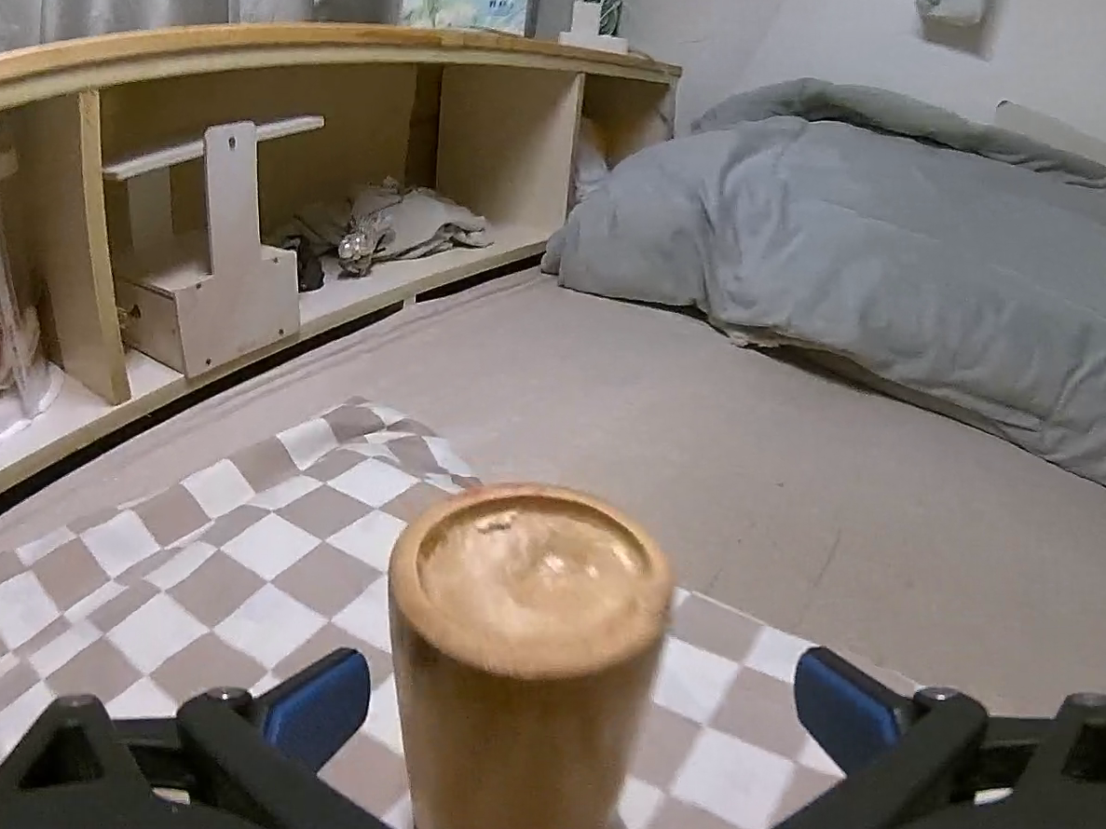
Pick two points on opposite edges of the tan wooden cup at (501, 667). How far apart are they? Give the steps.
True span ≈ 6.1 cm
Edge pixels: (395, 678), (658, 653)
Span in pixels = √((658 − 395)² + (678 − 653)²) = 264 px
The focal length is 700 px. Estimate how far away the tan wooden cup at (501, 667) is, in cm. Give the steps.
Depth = focal length × true span / span in pixels = 700 × 6.1 / 264 = 16.2 cm
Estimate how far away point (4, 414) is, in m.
0.41
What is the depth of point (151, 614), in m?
0.27
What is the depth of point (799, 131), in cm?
85.6
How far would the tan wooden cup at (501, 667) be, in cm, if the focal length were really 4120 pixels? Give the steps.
Depth = focal length × true span / span in pixels = 4120 × 6.1 / 264 = 95.2 cm
